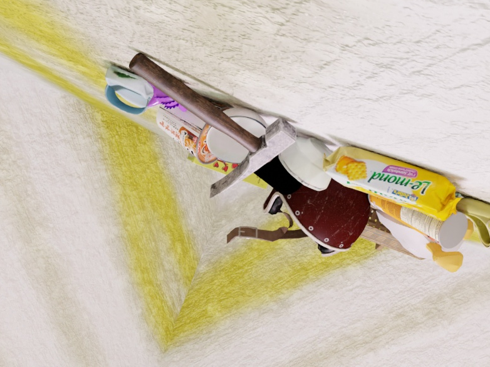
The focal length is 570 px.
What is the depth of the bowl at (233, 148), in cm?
106.3
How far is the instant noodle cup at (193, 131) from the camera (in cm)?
112.4
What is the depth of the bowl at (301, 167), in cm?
109.6
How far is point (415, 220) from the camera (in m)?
1.134
